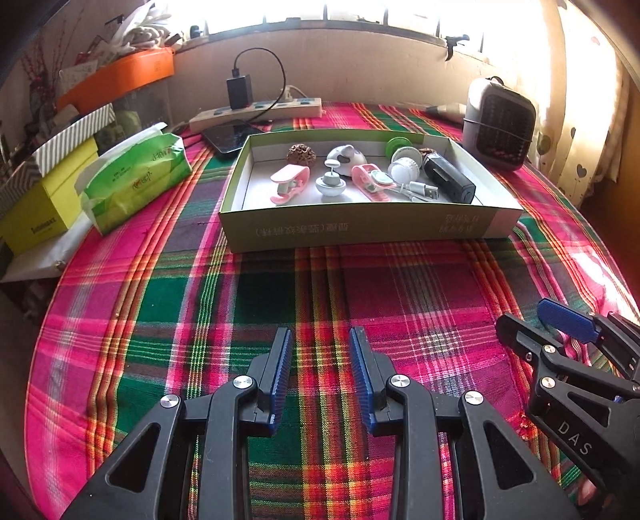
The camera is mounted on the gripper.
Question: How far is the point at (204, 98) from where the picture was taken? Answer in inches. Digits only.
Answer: 17.1

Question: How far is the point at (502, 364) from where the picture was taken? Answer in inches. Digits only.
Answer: 4.4

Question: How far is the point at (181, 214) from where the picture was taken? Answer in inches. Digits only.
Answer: 8.0

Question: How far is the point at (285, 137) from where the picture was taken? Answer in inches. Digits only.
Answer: 9.3

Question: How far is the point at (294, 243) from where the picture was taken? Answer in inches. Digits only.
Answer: 6.5

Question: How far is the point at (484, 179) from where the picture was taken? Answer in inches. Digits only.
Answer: 7.8

